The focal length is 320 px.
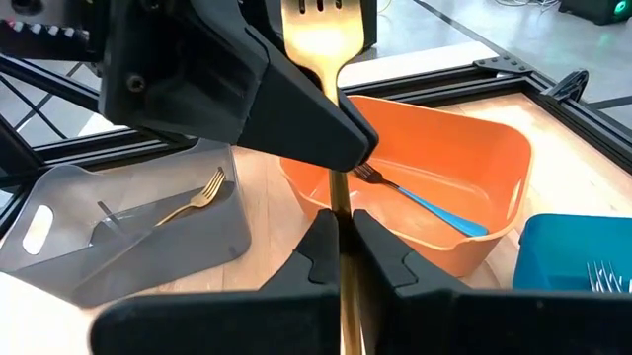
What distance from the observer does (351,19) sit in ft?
0.343

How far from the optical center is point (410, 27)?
2.911m

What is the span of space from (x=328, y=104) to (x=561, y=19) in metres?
3.517

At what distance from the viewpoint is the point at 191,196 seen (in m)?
0.393

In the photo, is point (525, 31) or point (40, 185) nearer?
point (40, 185)

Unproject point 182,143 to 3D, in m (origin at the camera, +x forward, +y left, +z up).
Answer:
(0.443, 0.182, 0.047)

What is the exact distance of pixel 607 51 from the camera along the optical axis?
214.8 centimetres

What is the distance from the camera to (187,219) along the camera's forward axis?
26.5cm

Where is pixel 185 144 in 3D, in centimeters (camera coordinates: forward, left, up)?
(44.5, 17.8, 4.6)

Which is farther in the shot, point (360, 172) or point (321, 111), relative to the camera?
point (360, 172)

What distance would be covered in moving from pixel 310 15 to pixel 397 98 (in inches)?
15.56

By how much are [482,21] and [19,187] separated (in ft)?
10.907

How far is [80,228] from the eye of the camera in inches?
14.10

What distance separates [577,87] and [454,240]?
0.986ft

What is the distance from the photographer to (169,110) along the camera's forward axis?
0.104 metres

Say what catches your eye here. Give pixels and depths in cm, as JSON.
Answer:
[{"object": "grey tray", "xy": [128, 238], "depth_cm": 26.0}, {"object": "blue-handled fork", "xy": [425, 205], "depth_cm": 33.3}, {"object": "orange tray", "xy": [435, 168], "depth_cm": 35.9}]

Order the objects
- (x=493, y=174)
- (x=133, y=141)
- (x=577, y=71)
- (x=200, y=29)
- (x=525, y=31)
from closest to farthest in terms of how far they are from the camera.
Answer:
(x=200, y=29), (x=493, y=174), (x=577, y=71), (x=133, y=141), (x=525, y=31)

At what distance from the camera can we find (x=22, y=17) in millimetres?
82
